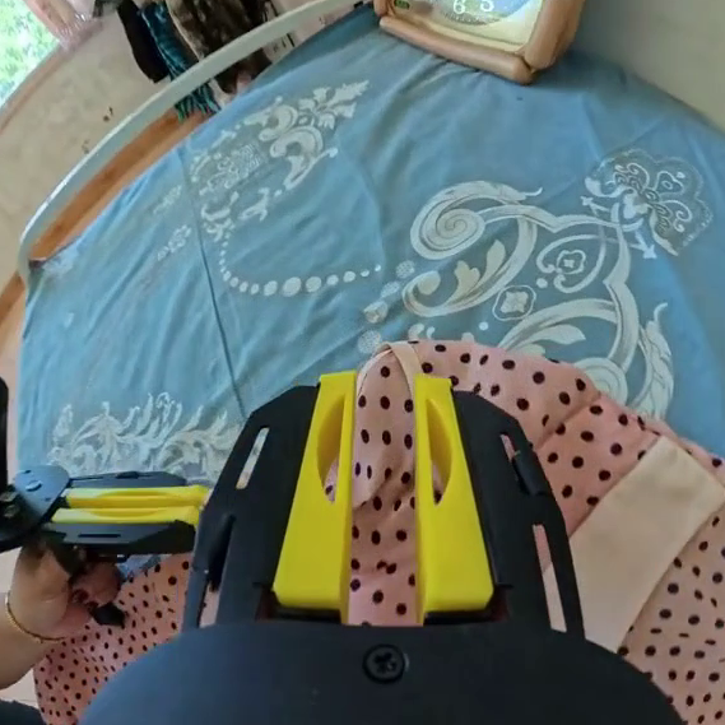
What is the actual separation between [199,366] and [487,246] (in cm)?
27.5

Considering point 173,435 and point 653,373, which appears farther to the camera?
point 173,435

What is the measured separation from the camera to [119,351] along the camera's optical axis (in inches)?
14.86

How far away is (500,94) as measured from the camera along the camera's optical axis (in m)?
0.336

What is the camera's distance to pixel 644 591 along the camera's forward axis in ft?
0.450

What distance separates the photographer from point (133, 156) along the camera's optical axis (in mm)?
2174

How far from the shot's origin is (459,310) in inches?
10.00

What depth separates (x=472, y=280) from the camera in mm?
259

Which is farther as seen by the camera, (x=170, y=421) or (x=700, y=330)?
(x=170, y=421)

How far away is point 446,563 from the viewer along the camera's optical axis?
0.062 meters

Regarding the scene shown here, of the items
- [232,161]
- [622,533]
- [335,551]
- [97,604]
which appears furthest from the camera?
[232,161]

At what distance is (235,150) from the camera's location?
463mm

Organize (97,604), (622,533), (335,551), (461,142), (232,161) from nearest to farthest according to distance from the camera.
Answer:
1. (335,551)
2. (622,533)
3. (97,604)
4. (461,142)
5. (232,161)

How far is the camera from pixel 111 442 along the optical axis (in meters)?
0.327

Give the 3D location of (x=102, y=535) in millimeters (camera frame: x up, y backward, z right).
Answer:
(-118, -196, -187)

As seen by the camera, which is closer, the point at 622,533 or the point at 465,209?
the point at 622,533

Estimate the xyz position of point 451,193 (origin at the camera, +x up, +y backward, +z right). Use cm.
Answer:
(15.4, -29.9, 7.9)

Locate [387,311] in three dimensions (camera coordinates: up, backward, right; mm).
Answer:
(40, -273, 19)

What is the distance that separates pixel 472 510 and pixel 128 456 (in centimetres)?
36.1

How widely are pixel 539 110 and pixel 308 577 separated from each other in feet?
1.480

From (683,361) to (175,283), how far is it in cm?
48.8

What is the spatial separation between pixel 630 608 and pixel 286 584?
21.0 centimetres

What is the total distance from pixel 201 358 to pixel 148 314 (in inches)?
5.05
